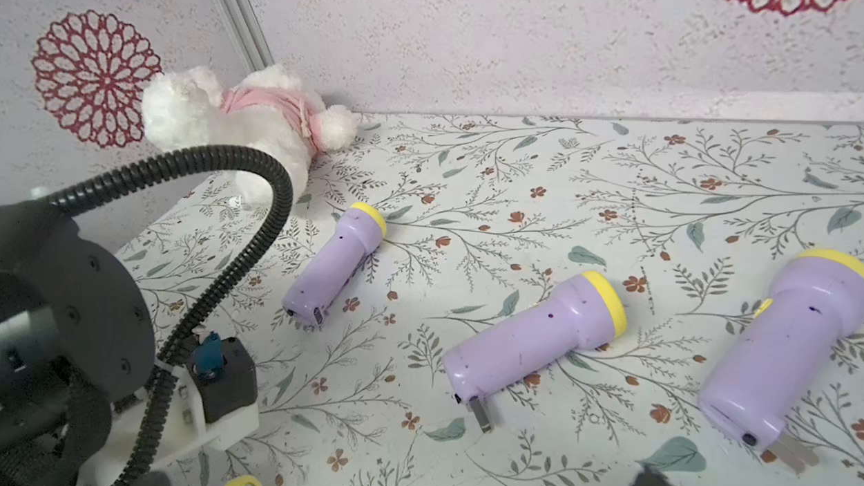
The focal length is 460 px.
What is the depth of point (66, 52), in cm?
60.9
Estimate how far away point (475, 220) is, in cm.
46.4
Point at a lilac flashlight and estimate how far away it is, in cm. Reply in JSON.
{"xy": [824, 290], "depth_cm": 26.4}
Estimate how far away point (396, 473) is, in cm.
29.7
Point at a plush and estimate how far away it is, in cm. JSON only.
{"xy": [267, 115], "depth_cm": 58.4}
